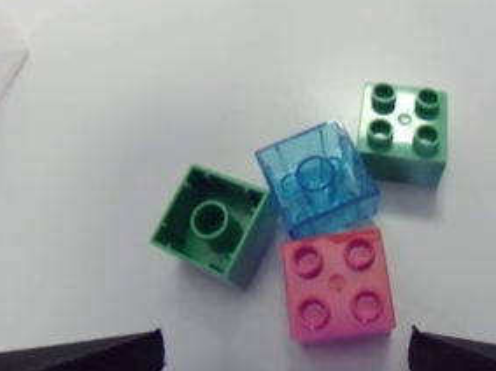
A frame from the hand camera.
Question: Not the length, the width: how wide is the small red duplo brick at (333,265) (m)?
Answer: 0.031

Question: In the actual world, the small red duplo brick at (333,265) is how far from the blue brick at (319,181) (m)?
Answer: 0.029

